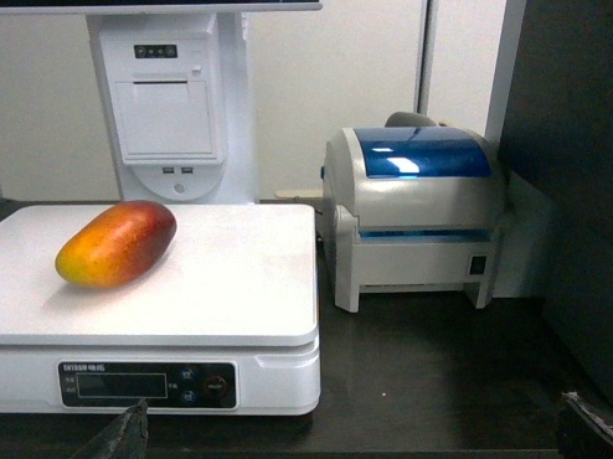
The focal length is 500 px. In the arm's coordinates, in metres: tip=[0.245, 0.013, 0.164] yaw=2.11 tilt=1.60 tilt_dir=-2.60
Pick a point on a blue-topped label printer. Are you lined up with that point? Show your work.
Blue-topped label printer: at (412, 195)
Spot straight below the gripper: below the picture
Gap right in the picture ≈ 0.099 m
Gap up in the picture ≈ 0.417 m
Picture right, in the arm's axes = (cos(yaw), sin(yaw)) = (cos(2.11), sin(2.11)) = (-0.513, 0.858)
Picture up, in the arm's axes = (-sin(yaw), cos(yaw)) = (-0.858, -0.513)
Move = gap right * picture right + gap up * picture up = 0.099 * (-0.513, 0.858) + 0.417 * (-0.858, -0.513) = (-0.409, -0.129) m
Goal = tip + move = (0.245, 0.013) + (-0.409, -0.129) = (-0.164, -0.116) m
Length of the move = sqrt((-0.409)^2 + (-0.129)^2) = 0.429 m
Lined up (within 0.02 m)? 0.429 >= 0.02, so no
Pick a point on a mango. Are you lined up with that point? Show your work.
Mango: at (120, 245)
Spot straight below the gripper: below the picture
Gap right in the picture ≈ -0.155 m
Gap up in the picture ≈ 0.294 m
Picture right, in the arm's axes = (cos(yaw), sin(yaw)) = (cos(2.11), sin(2.11)) = (-0.513, 0.858)
Picture up, in the arm's axes = (-sin(yaw), cos(yaw)) = (-0.858, -0.513)
Move = gap right * picture right + gap up * picture up = -0.155 * (-0.513, 0.858) + 0.294 * (-0.858, -0.513) = (-0.173, -0.284) m
Goal = tip + move = (0.245, 0.013) + (-0.173, -0.284) = (0.072, -0.271) m
Length of the move = sqrt((-0.173)^2 + (-0.284)^2) = 0.333 m
Lined up (within 0.02 m)? 0.333 >= 0.02, so no
